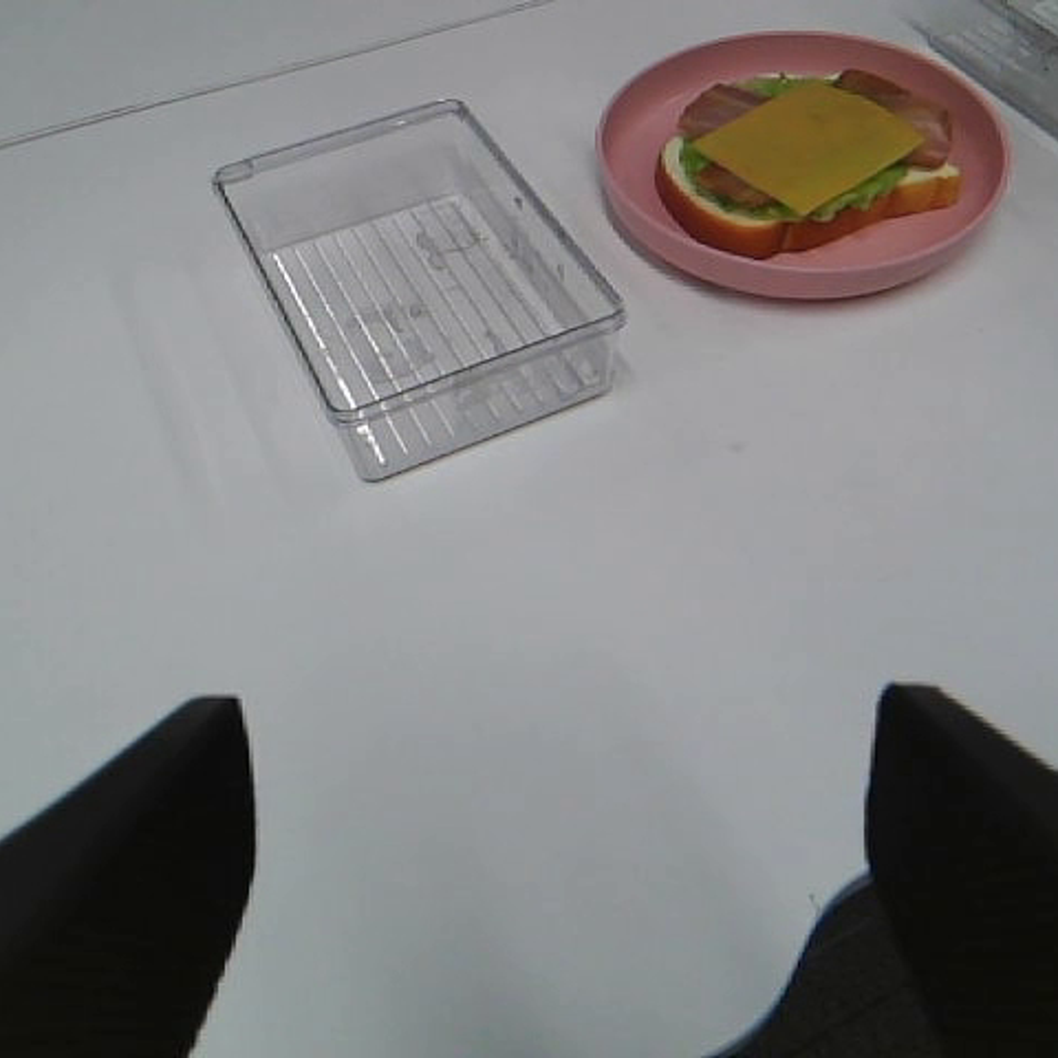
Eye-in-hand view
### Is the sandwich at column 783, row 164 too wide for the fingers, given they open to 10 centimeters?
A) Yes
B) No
A)

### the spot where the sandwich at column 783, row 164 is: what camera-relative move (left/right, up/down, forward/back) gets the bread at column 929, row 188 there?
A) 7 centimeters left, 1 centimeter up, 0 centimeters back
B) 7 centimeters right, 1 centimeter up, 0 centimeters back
A)

